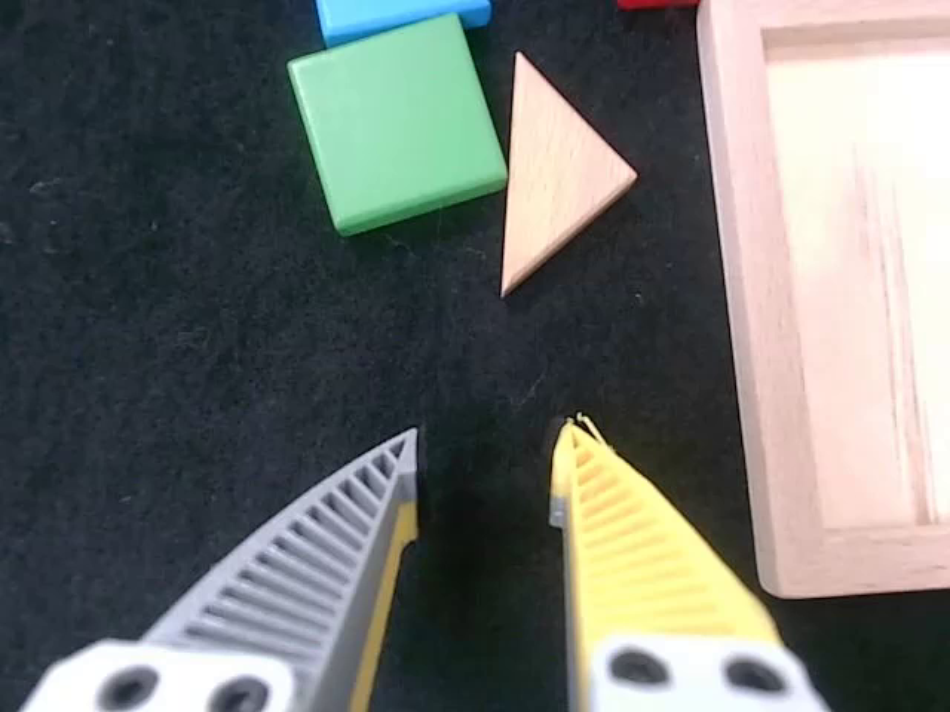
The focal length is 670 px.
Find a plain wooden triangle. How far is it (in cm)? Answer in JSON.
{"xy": [558, 169], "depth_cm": 13.1}
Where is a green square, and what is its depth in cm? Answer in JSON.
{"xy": [394, 119], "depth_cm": 13.1}
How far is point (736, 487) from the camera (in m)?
0.134
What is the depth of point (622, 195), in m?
0.139
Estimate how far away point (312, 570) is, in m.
0.092
